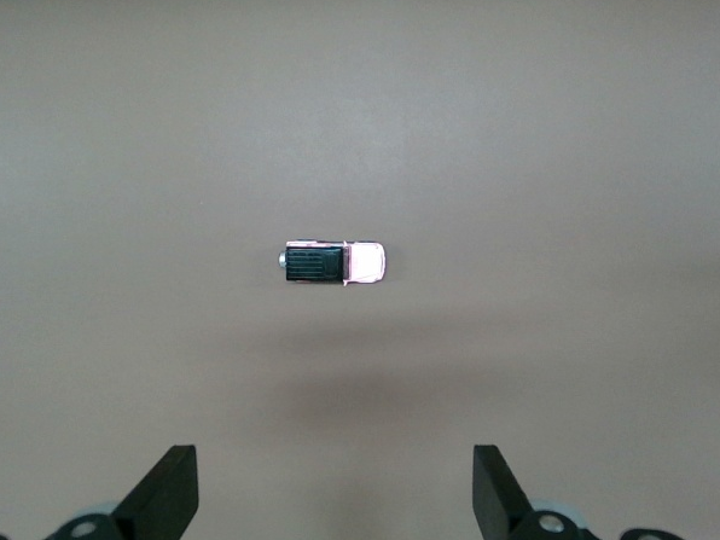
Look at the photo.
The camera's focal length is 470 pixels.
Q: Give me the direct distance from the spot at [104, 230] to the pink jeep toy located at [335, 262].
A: The distance separating the spot at [104, 230] and the pink jeep toy located at [335, 262] is roughly 317 mm.
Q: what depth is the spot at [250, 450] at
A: From the look of it, the spot at [250, 450] is 658 mm from the camera.
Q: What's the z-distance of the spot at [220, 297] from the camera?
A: From the look of it, the spot at [220, 297] is 632 mm from the camera.
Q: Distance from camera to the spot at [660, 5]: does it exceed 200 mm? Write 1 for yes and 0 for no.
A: 1
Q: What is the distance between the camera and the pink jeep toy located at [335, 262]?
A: The pink jeep toy located at [335, 262] appears at a camera distance of 577 mm.
